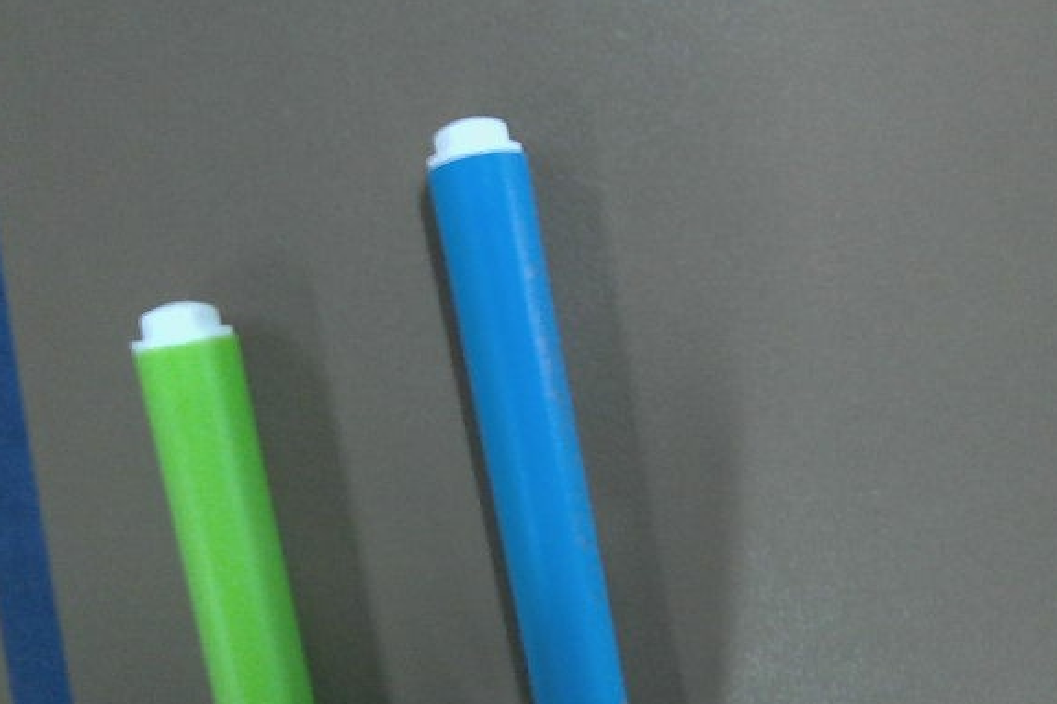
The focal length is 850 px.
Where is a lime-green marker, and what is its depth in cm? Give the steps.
Position in the image: (239, 568)
Edge pixels: (184, 568), (279, 548)
Size in pixels = √((279 − 184)² + (568 − 548)²) = 97 px
Physical size ≈ 1.5 cm
Distance from the camera = focal length × physical size ÷ size in pixels = 850 × 1.5 ÷ 97 = 13.1 cm
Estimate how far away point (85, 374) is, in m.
0.143
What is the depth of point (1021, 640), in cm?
15.3
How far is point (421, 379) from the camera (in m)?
0.145
